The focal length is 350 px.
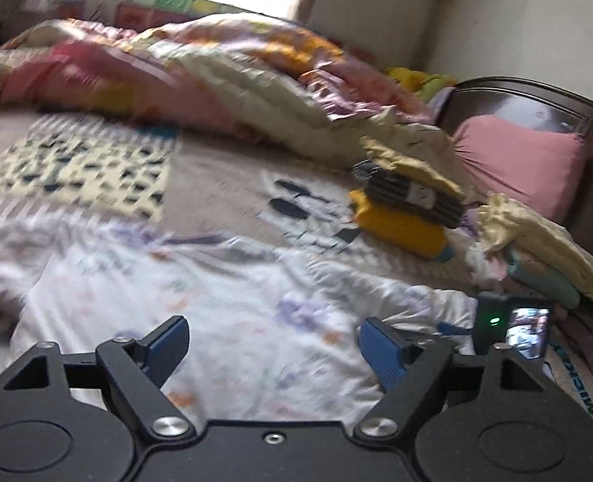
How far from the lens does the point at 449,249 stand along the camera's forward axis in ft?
2.134

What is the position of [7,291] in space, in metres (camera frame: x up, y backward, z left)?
(-0.040, -0.207, 0.228)

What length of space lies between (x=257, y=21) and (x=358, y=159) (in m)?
0.582

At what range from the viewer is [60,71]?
63.4 cm

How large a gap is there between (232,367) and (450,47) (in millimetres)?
1928

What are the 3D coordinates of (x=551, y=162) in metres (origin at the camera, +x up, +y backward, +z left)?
(0.237, -0.846, -0.784)

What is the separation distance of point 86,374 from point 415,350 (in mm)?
98

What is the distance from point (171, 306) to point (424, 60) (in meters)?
2.005

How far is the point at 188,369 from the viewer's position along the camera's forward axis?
0.774 feet

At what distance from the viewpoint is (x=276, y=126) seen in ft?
2.534

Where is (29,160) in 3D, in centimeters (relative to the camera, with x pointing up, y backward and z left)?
(12.7, -42.1, 41.4)

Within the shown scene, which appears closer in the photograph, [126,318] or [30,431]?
[30,431]

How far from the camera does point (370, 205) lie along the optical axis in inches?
22.26

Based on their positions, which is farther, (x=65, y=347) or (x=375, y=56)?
(x=375, y=56)

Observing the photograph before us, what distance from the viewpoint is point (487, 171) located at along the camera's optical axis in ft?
3.418

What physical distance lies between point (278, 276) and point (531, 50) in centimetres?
148.7

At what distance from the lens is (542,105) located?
39.11 inches

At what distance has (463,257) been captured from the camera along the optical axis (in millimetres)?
648

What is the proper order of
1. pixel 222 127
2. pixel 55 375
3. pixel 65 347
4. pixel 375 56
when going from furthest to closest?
1. pixel 375 56
2. pixel 222 127
3. pixel 65 347
4. pixel 55 375

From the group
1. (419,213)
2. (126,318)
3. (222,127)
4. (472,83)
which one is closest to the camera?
(126,318)

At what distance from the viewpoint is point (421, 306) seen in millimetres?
406

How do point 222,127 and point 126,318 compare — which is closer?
point 126,318

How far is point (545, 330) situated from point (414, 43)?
1982 mm
